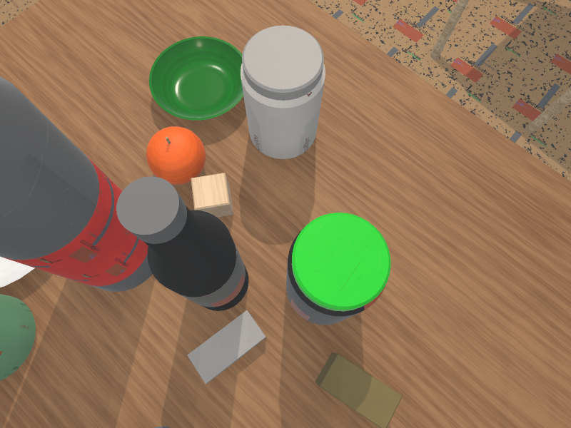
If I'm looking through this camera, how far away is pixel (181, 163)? 15.7 in.
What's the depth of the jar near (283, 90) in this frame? 13.2 in.
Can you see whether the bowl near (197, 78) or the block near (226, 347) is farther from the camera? The bowl.
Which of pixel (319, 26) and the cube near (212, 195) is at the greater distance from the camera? Pixel (319, 26).
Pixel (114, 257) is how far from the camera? 12.8 in.
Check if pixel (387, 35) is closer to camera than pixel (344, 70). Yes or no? No.
